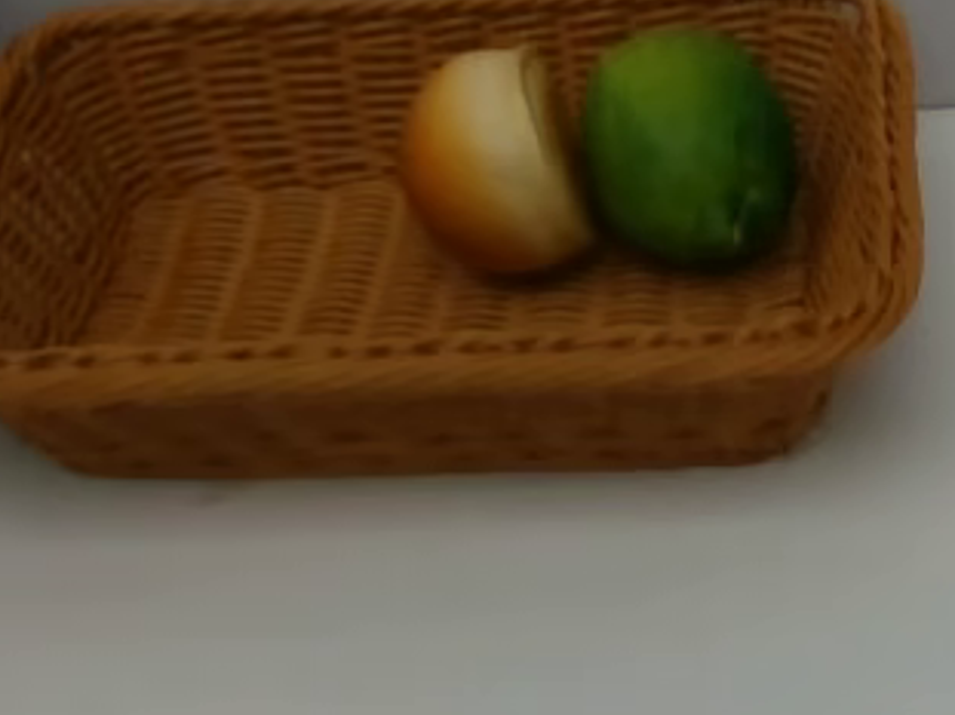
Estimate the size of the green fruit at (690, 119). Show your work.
Physical size ≈ 6.6 cm
Opposite edges: (690, 32), (690, 262)
Size in pixels = 262 - 32 = 230 px
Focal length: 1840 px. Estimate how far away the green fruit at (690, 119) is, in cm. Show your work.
Distance from the camera = focal length × physical size / size in pixels = 1840 × 6.6 / 230 = 52.8 cm
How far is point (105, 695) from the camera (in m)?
0.47
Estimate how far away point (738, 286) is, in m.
0.55
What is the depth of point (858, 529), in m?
0.49
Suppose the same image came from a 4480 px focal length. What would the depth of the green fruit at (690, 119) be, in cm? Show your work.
Distance from the camera = focal length × physical size / size in pixels = 4480 × 6.6 / 230 = 128.6 cm
